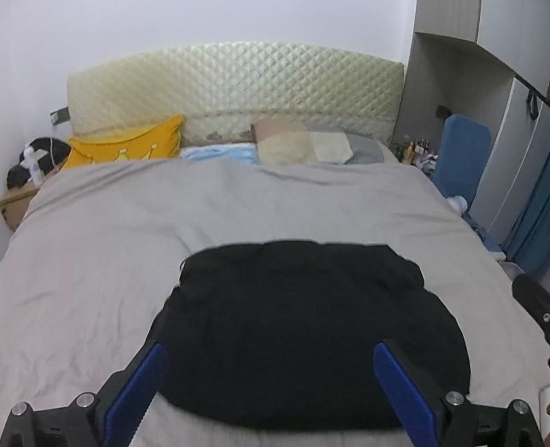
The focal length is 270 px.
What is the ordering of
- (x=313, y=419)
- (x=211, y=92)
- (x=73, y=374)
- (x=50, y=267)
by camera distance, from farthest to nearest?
1. (x=211, y=92)
2. (x=50, y=267)
3. (x=73, y=374)
4. (x=313, y=419)

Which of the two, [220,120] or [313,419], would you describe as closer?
[313,419]

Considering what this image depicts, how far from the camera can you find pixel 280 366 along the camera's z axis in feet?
0.998

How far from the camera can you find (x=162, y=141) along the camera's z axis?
1.054 metres

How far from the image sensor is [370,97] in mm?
1235

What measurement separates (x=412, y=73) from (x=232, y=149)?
1071mm

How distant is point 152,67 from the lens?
3.311 ft

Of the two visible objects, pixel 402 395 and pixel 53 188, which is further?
pixel 53 188

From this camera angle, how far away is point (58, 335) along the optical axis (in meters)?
0.414

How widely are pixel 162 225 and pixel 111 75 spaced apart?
914mm

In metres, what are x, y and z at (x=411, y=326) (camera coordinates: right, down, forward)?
(0.210, 0.149, 0.350)

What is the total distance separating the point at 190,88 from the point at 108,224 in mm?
757

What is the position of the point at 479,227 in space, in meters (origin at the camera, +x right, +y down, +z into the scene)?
(1.051, -0.024, 1.094)

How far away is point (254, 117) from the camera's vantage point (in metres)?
1.245

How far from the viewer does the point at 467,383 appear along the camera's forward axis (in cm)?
30.4

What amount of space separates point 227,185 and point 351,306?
0.616 metres

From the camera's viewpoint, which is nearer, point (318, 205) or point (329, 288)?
point (329, 288)

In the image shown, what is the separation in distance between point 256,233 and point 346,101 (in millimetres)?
934

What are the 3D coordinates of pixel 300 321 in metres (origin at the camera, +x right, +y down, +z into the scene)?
(0.034, 0.127, 0.336)

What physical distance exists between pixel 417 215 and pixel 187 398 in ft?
2.784

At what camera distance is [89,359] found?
15.32 inches

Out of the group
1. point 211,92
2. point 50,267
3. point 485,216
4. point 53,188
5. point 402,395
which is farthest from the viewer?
point 485,216

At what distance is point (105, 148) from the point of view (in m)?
1.041
